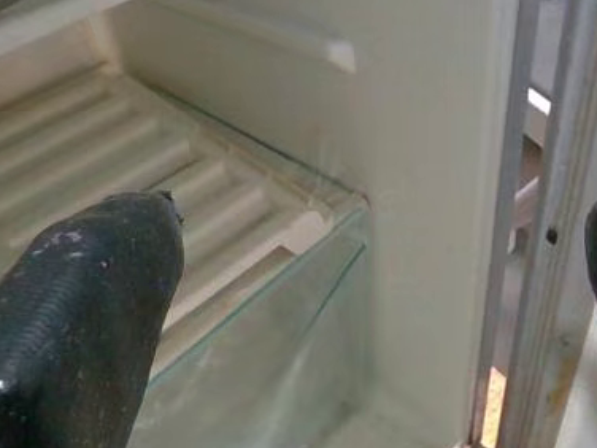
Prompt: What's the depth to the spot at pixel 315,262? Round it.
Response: ~40 cm

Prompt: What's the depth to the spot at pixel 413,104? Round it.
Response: ~34 cm

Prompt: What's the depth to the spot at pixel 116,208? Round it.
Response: ~9 cm

